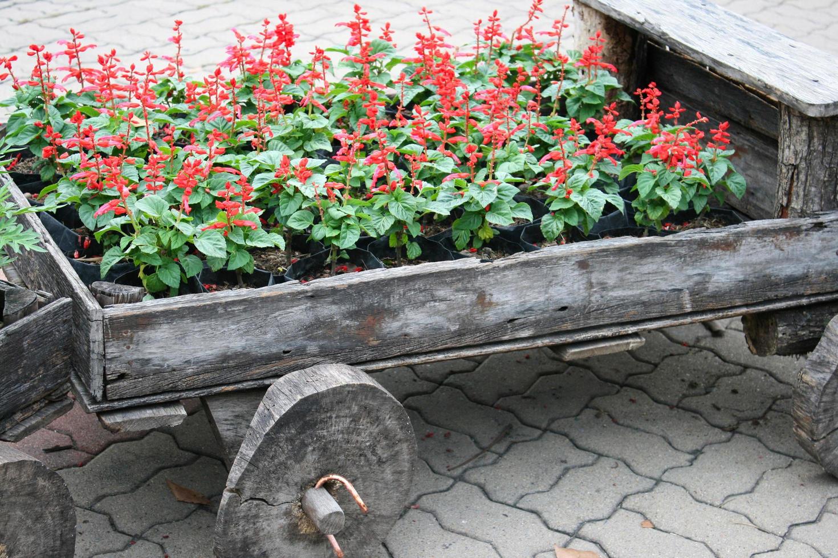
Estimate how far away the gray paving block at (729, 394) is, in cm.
327.0
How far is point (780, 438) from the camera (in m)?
3.105
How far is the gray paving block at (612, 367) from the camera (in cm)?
345.3
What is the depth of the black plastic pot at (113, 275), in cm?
242.6
